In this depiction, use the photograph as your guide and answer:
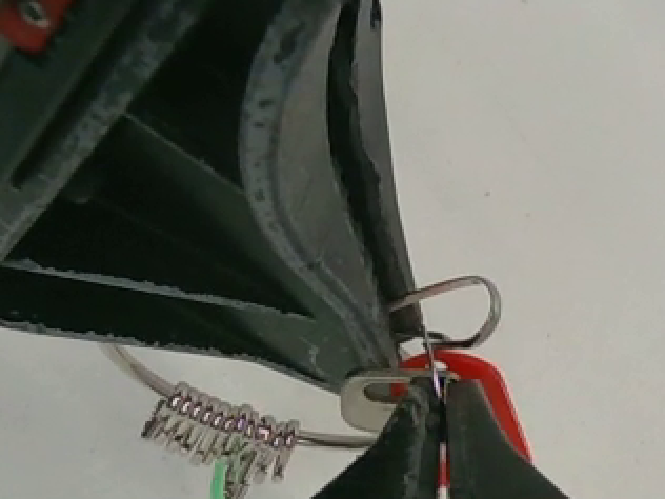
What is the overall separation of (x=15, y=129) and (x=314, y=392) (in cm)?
31.8

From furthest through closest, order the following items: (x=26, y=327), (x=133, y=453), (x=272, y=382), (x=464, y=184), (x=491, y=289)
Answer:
(x=464, y=184) → (x=491, y=289) → (x=272, y=382) → (x=133, y=453) → (x=26, y=327)

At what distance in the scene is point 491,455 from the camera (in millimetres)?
101

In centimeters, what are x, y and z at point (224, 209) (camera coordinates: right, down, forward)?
(-1.5, -0.6, 12.2)

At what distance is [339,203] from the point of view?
0.388ft

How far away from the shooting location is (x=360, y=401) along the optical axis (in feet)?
0.534

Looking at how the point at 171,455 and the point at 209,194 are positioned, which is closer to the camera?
the point at 209,194

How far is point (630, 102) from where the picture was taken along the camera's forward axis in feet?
1.772

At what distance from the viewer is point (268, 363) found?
0.159m

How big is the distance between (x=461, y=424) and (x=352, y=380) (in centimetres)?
4.5

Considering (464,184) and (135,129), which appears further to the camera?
(464,184)

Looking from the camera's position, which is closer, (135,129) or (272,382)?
(135,129)

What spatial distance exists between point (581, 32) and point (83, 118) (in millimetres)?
534

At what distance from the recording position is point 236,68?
0.312ft

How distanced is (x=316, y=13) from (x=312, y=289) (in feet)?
0.194

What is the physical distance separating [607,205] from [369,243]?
391 millimetres

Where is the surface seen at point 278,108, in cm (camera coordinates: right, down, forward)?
(-0.5, -1.3, 8.2)

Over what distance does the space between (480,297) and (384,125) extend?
32.0 centimetres

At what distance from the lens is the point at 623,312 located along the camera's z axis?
1.498 feet

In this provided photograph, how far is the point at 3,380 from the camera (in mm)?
369

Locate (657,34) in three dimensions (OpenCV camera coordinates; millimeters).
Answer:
(237, -158, 580)

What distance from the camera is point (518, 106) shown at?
0.513 meters

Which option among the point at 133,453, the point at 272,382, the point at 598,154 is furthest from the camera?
the point at 598,154
